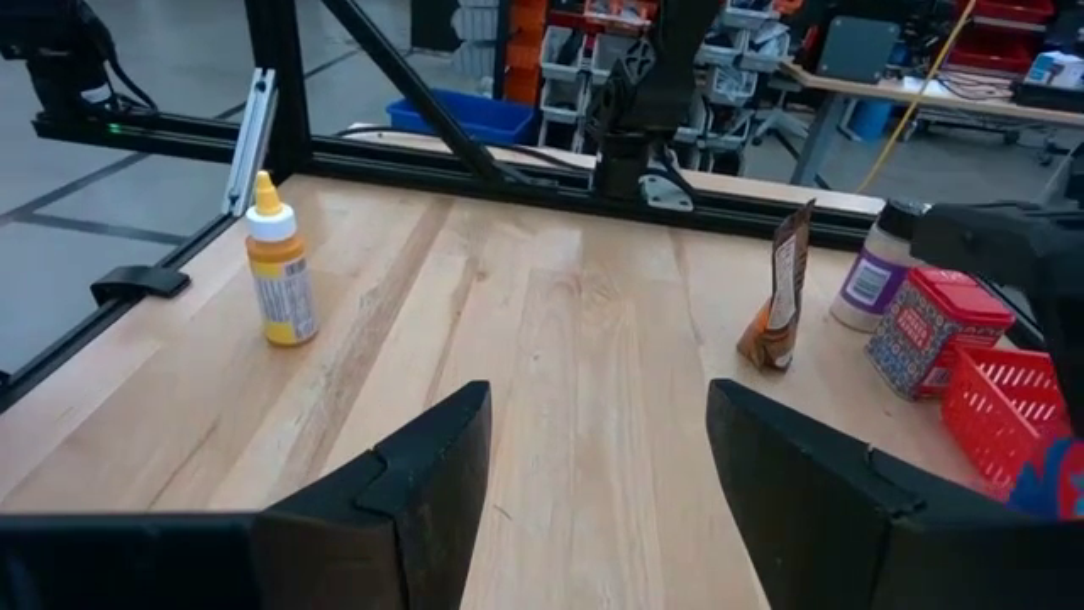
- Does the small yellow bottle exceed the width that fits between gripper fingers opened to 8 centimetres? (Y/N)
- N
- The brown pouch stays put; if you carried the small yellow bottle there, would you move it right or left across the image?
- Right
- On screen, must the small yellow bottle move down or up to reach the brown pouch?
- Down
